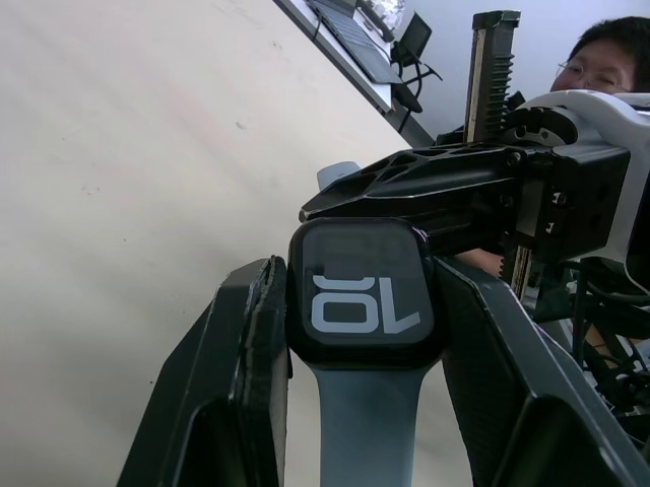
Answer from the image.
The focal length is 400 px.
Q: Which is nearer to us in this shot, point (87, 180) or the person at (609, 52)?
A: point (87, 180)
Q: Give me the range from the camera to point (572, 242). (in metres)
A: approx. 0.128m
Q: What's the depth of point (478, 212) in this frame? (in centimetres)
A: approx. 12.9cm
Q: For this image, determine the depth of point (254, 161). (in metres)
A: approx. 0.281m
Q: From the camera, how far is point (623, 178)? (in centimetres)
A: approx. 12.5cm
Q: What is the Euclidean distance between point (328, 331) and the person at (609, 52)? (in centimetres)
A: approx. 104.8cm
